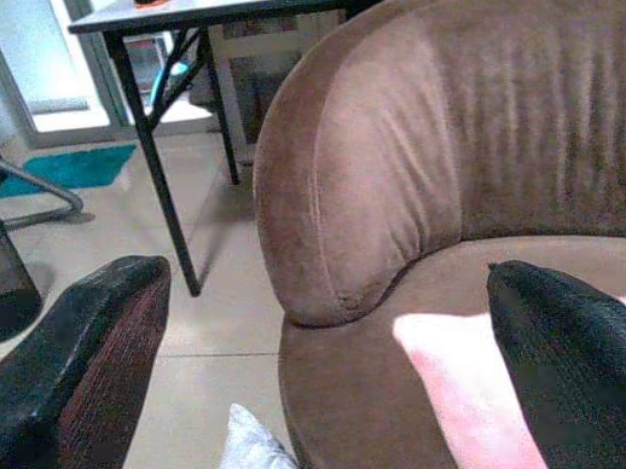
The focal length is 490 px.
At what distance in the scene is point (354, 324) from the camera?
643 millimetres

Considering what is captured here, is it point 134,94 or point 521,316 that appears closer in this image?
point 521,316

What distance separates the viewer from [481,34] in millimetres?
680

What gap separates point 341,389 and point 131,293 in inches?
20.53

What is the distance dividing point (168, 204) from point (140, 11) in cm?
40.8

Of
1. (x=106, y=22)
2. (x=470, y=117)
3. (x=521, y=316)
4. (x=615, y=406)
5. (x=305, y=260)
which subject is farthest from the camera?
(x=106, y=22)

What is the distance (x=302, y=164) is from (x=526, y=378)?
1.609ft

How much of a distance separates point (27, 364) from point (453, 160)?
69.2cm

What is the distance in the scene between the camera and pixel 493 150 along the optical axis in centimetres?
70.1

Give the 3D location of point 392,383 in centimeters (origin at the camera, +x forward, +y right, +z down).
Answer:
(55.5, 8.8, 16.7)

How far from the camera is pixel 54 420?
0.059 meters

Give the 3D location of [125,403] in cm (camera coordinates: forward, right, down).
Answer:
(7.8, -3.1, 2.7)

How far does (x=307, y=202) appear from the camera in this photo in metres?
0.564

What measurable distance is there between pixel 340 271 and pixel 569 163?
37.3 centimetres

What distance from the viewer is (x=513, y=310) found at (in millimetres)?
96

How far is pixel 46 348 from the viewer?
0.065 meters

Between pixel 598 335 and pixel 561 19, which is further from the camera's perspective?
pixel 561 19

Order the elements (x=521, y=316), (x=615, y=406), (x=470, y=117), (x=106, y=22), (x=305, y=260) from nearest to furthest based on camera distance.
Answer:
1. (x=615, y=406)
2. (x=521, y=316)
3. (x=305, y=260)
4. (x=470, y=117)
5. (x=106, y=22)

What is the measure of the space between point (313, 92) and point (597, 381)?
0.574 meters

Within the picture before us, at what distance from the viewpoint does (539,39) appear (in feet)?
2.217

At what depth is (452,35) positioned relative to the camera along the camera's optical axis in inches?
26.78

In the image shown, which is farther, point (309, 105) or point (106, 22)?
point (106, 22)

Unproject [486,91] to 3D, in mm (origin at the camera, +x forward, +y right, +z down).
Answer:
(684, 239, -198)
